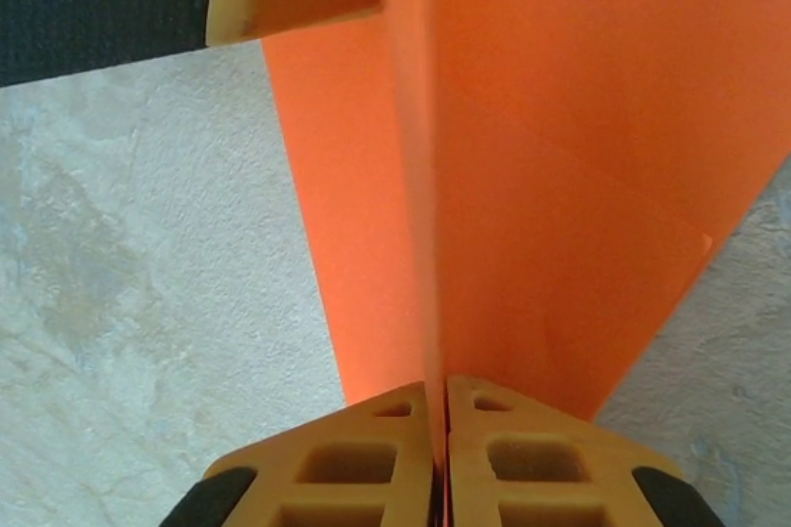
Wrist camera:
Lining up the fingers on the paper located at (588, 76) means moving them 2.1 cm to the right and 5.2 cm up.
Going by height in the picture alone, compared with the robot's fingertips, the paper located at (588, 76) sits higher.
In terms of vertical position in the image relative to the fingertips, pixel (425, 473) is further down.
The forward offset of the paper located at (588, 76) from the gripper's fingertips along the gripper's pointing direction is 1.3 cm.
